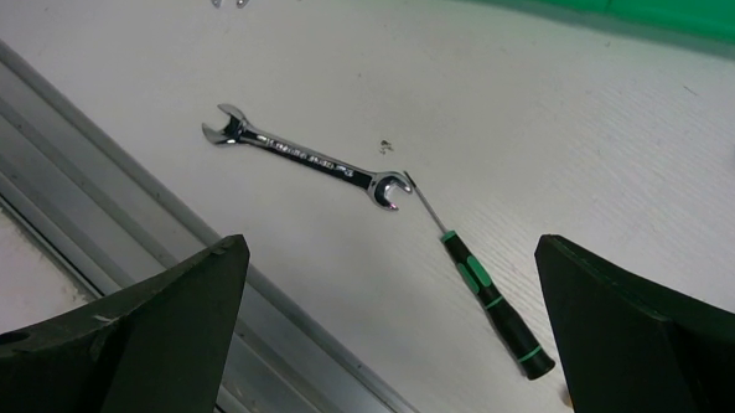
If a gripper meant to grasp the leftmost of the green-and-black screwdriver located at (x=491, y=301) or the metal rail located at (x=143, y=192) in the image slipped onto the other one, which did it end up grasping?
the green-and-black screwdriver

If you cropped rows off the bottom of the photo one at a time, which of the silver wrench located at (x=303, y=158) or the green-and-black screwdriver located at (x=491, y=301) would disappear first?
the green-and-black screwdriver

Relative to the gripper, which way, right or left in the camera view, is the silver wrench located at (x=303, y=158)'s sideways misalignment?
left

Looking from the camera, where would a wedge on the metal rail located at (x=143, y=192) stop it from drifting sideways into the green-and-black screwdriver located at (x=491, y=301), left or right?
right

